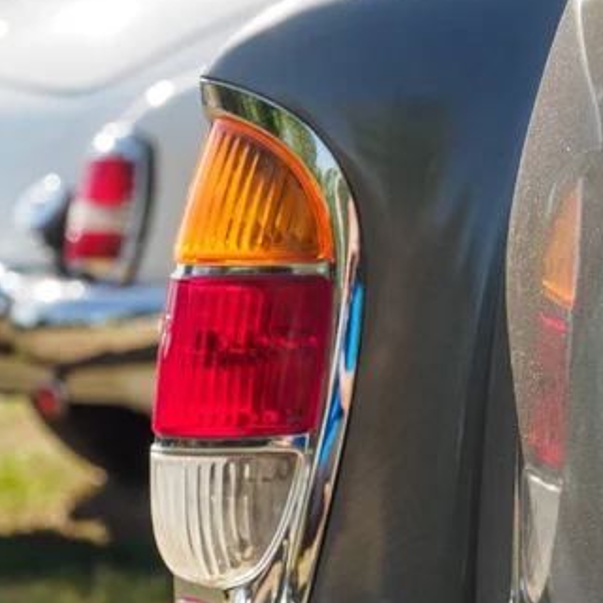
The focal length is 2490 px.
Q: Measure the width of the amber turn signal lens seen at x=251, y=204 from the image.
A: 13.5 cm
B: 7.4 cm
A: B
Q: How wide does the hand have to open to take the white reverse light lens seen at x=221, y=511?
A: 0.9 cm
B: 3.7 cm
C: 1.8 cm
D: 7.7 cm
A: D
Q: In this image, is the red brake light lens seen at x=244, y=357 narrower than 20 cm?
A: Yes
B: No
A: A
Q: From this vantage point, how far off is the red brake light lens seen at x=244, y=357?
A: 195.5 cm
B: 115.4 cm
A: B
